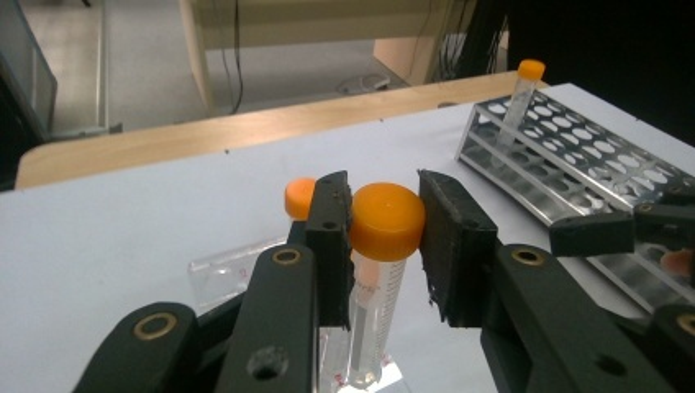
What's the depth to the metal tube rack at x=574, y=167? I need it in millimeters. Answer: It's roughly 302 millimeters from the lens.
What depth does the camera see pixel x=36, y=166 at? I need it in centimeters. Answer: Pixel x=36, y=166 sits about 37.0 centimeters away.
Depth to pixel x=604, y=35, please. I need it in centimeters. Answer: Somewhere near 108.9 centimeters.
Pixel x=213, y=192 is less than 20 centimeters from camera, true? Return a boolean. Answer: false
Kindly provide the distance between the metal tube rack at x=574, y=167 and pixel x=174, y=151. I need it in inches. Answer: They're about 16.2 inches apart.
